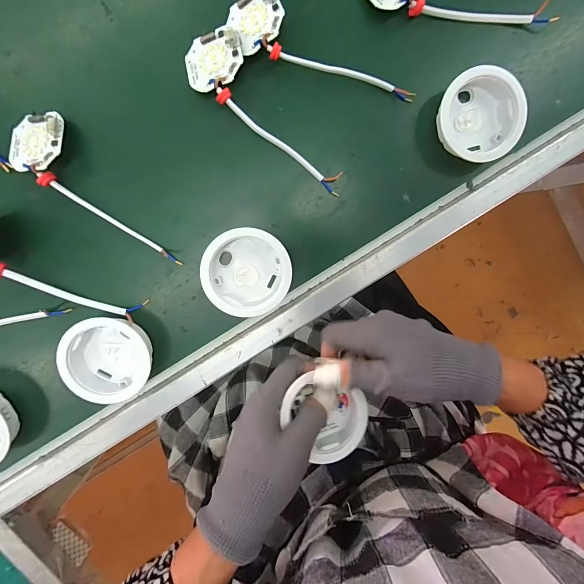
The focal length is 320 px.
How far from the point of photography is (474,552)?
18.2cm

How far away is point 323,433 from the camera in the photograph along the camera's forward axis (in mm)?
289

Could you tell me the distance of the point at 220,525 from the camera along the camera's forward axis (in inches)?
8.88

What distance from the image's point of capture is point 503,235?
1.02m

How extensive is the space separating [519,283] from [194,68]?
1.20 metres

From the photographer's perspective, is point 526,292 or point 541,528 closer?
point 541,528

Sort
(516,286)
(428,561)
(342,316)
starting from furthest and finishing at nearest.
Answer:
(516,286) > (342,316) > (428,561)

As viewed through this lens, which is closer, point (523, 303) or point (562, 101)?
point (562, 101)

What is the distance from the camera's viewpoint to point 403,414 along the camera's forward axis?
1.137 ft

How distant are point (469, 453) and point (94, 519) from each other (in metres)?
0.46

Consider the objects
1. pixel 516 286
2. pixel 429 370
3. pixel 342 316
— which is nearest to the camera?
pixel 429 370

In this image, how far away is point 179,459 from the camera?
419 millimetres

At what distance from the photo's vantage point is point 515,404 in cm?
23.3

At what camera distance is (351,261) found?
0.29 meters

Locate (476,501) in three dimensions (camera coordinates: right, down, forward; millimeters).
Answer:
(139, 155, 243)

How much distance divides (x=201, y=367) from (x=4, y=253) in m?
0.19

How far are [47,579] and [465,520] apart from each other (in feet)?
1.34

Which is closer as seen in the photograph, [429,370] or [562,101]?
[429,370]

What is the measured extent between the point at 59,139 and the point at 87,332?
15.8 cm

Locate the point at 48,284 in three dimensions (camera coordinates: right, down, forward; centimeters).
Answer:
(-20.9, -0.8, 28.3)

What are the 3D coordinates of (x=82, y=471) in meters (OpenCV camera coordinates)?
(-0.278, 0.238, 0.457)

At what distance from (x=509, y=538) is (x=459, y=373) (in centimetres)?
9.2

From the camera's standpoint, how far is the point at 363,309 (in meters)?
0.40
